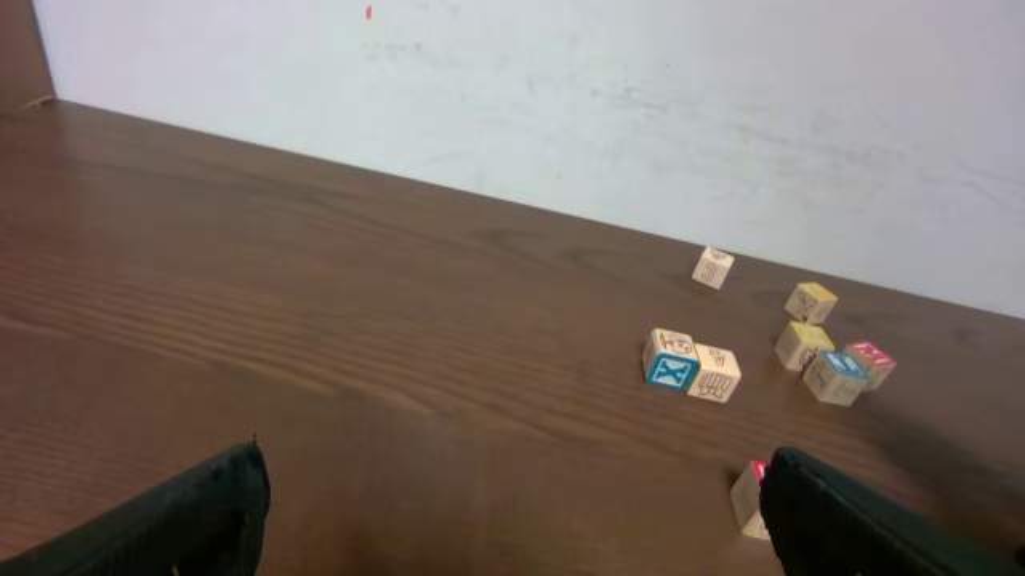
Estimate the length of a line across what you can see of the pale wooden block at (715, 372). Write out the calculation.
Real span ≈ 3.6 cm
Endpoints: (710, 398), (720, 349)
Span in pixels = sqrt((720 - 710)^2 + (398 - 349)^2) = 50 px
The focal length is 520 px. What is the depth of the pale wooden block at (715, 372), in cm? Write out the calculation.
Depth = focal length * real span / span in pixels = 520 * 3.6 / 50 = 37.4 cm
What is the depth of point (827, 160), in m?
0.56
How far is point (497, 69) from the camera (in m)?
0.54
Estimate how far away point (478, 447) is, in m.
0.31
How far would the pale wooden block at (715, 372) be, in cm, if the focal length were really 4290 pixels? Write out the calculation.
Depth = focal length * real span / span in pixels = 4290 * 3.6 / 50 = 308.9 cm
